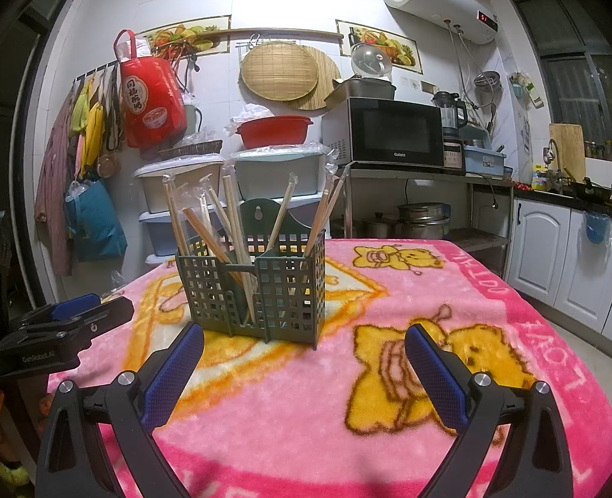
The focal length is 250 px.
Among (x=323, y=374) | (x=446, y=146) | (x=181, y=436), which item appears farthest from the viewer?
(x=446, y=146)

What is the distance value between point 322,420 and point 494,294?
34.6cm

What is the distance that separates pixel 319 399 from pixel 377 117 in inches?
36.14

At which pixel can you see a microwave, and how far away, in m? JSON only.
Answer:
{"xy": [388, 130], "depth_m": 0.829}

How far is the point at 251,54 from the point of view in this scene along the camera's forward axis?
3.087ft

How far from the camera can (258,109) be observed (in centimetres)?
92.0

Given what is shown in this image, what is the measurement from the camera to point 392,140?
838 mm

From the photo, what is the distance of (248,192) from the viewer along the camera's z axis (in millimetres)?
833

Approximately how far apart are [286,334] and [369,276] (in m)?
0.232

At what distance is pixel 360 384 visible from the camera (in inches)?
8.14

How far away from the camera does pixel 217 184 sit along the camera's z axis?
0.841m

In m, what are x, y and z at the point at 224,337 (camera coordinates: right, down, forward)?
(-0.103, 0.112, 0.290)

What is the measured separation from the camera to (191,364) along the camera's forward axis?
9.1cm

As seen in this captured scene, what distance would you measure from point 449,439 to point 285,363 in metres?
0.180

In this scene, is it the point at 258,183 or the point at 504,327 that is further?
the point at 258,183

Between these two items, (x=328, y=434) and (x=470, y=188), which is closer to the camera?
(x=328, y=434)

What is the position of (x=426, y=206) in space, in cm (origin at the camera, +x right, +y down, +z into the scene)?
(52.9, -19.1, 99.6)

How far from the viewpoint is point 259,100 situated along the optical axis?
1.039 metres
